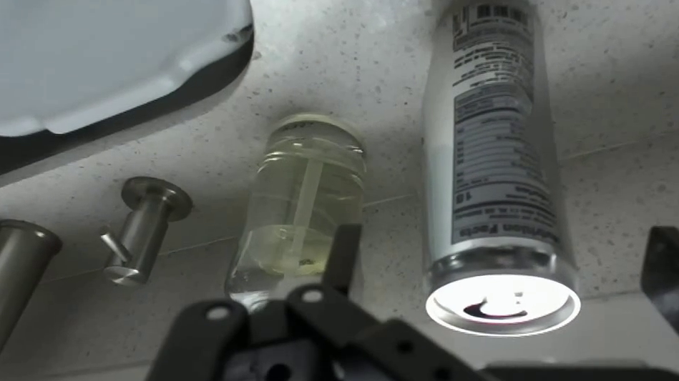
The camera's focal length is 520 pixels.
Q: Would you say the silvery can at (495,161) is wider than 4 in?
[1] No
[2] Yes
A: 1
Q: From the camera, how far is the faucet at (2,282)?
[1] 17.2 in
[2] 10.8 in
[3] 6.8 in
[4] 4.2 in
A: 1
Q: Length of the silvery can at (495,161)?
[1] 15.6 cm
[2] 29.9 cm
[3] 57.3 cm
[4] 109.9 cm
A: 1
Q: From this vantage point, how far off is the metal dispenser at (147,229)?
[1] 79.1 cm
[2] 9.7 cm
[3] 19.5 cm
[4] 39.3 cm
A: 4
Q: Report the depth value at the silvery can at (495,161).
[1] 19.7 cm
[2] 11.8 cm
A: 1
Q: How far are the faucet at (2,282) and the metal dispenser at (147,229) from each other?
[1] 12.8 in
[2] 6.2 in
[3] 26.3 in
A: 2
